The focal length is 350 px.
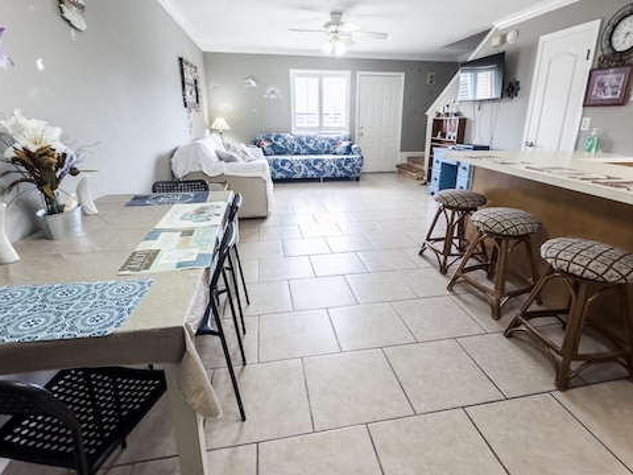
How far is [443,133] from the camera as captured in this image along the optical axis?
5.94 meters

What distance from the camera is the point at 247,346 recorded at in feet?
6.52

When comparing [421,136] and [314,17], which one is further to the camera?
[421,136]

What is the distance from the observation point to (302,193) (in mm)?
5814

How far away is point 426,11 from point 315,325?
4.04 metres

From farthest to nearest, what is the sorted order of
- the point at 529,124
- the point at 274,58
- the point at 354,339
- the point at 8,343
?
the point at 274,58, the point at 529,124, the point at 354,339, the point at 8,343

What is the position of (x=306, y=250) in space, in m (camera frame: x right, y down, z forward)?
(-0.09, 0.12, 3.36)

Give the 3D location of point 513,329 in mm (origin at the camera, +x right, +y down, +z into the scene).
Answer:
(1176, 544, 2005)

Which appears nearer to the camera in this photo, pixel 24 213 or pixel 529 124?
pixel 24 213

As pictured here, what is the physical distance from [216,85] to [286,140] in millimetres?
1720

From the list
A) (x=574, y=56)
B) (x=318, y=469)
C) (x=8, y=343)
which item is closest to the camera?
(x=8, y=343)

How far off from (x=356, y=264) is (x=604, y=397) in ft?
6.03

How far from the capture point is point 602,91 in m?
3.26

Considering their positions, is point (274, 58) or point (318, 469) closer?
point (318, 469)

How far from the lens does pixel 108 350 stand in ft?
2.89

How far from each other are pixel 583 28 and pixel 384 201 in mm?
2939

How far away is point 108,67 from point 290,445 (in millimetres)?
2654

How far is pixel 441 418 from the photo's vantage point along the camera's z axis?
58.4 inches

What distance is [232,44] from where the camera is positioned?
252 inches

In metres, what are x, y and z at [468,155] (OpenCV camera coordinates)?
(1.19, -0.64, 2.65)

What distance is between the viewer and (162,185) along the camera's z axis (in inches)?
103

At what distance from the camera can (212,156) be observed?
432 centimetres

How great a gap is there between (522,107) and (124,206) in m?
4.56
